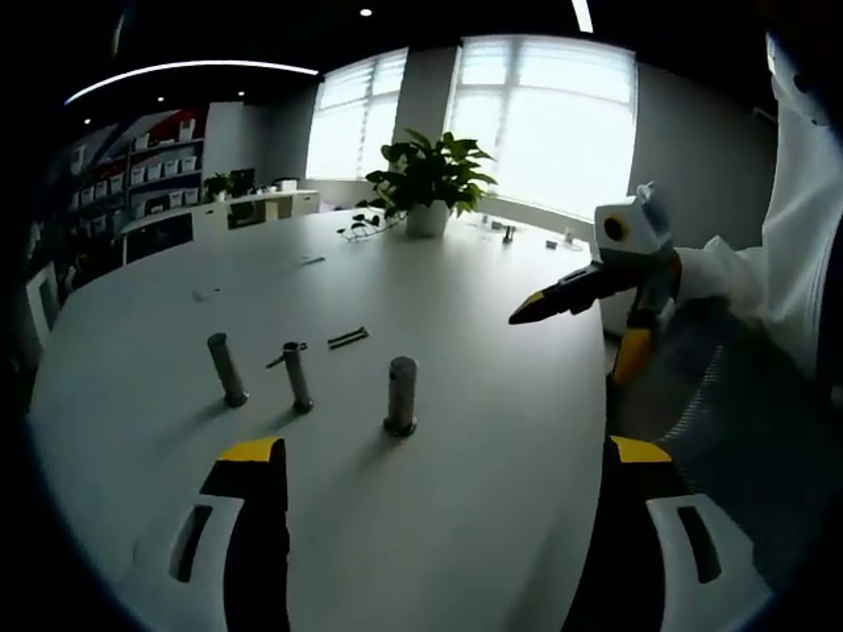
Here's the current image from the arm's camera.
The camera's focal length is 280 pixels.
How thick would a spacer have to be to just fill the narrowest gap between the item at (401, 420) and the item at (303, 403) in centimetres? 6.4
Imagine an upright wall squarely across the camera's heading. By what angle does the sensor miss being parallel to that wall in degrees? 28
